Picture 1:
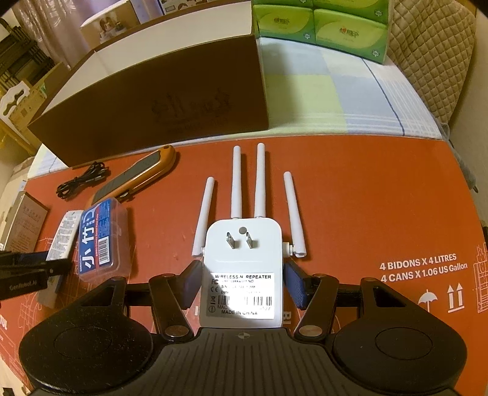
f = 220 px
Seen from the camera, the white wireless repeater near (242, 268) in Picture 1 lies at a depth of 13.1 cm.
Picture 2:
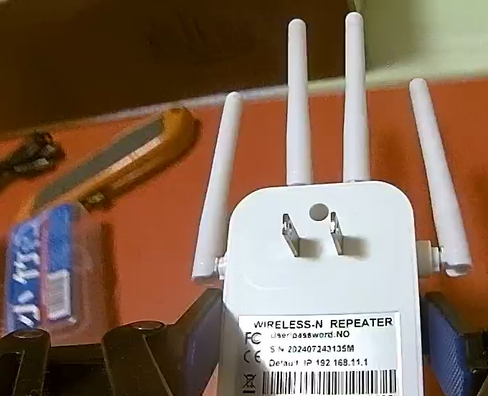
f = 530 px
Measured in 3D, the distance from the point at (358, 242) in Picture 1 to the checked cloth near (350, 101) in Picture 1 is 19.2 cm.
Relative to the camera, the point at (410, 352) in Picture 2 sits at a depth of 11.9 cm.
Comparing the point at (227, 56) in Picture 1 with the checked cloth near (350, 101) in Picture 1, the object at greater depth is the checked cloth near (350, 101) in Picture 1.
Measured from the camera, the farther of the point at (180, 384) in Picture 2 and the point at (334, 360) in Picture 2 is the point at (334, 360) in Picture 2.
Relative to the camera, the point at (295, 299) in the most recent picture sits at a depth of 13.2 cm.
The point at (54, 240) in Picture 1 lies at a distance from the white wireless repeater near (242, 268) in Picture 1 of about 27.0 cm.
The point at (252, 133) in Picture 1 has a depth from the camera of 25.3 cm.
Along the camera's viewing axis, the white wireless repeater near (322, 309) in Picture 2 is 12.9 cm out.
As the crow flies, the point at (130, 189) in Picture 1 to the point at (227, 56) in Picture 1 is 17.6 cm.
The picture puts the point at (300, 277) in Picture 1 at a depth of 10.3 cm.
